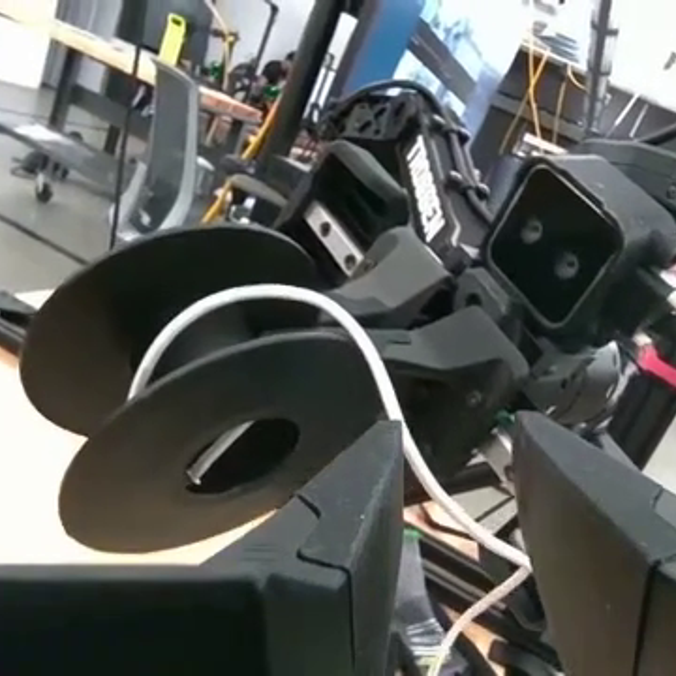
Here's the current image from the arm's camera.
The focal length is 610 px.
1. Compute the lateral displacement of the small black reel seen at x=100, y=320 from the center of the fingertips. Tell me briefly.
Estimate: 7.0 cm left.
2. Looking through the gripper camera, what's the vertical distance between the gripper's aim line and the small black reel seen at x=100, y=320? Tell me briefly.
The small black reel seen at x=100, y=320 is 1.8 cm up.
